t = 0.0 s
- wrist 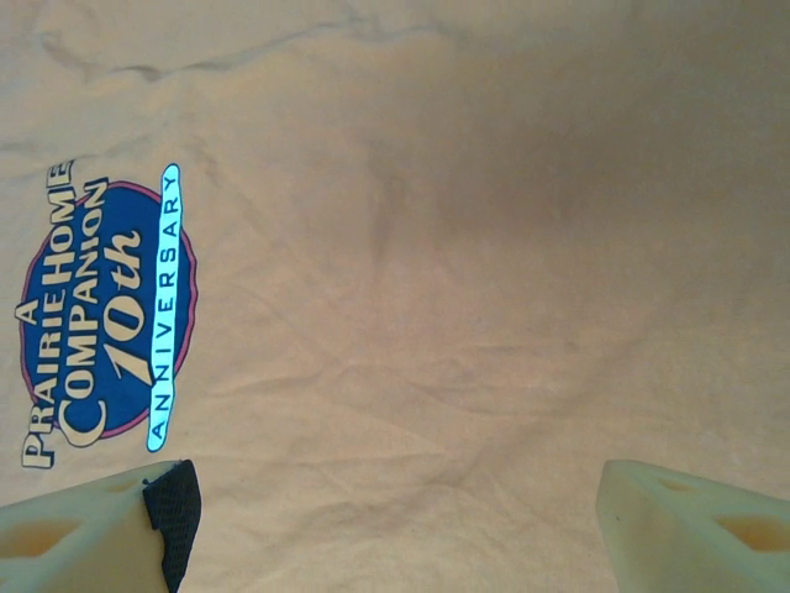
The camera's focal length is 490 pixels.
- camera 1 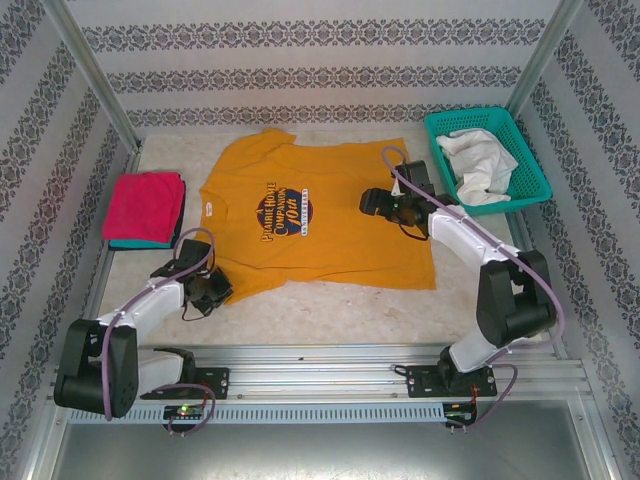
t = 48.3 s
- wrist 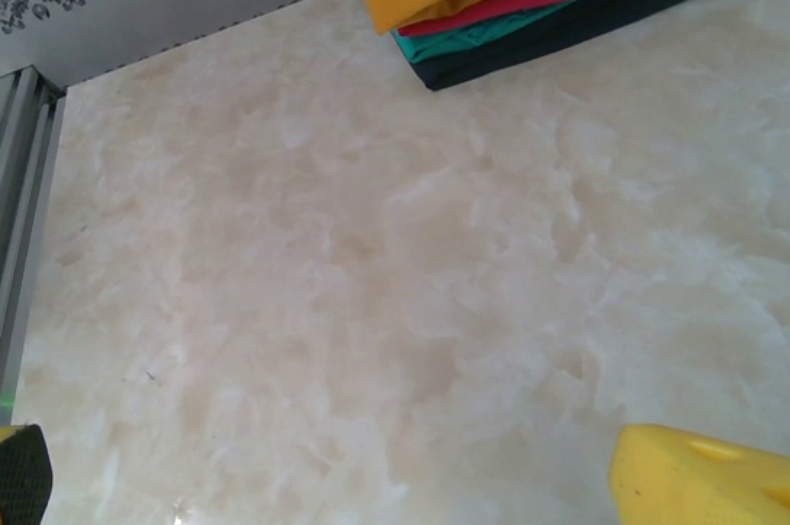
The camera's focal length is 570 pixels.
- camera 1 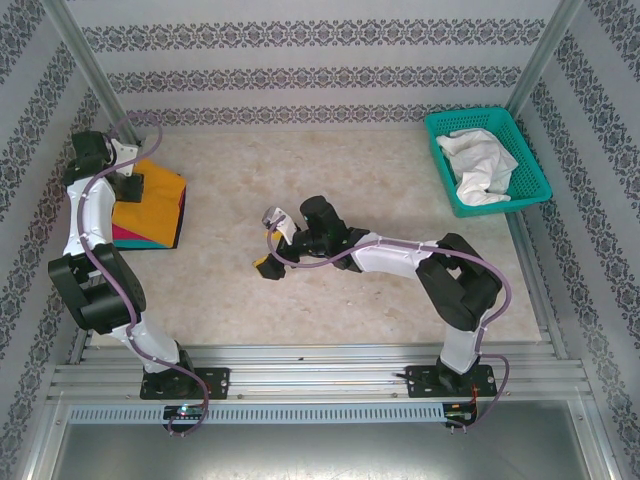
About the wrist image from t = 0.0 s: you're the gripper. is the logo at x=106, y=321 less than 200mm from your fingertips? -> nope
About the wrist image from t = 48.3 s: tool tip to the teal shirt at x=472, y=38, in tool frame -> 88mm to the right, then 33mm up, then 291mm forward
